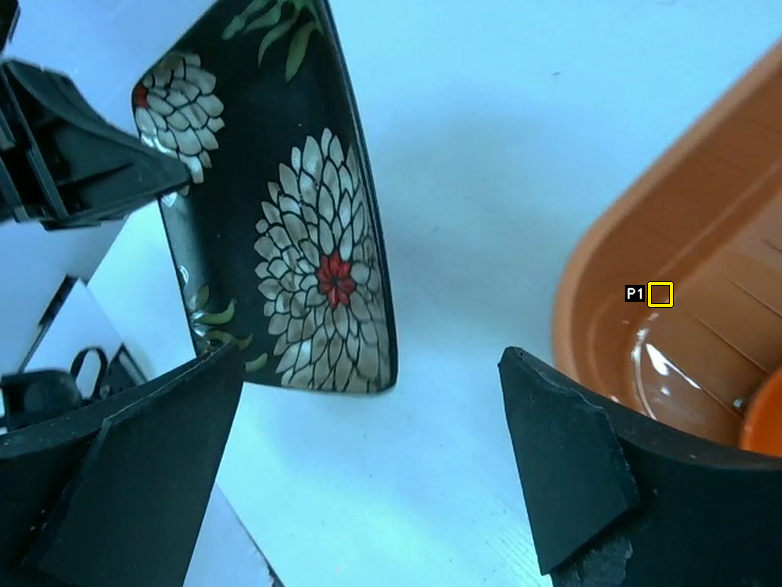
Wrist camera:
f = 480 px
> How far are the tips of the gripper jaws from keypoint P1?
Around 24.8 centimeters.
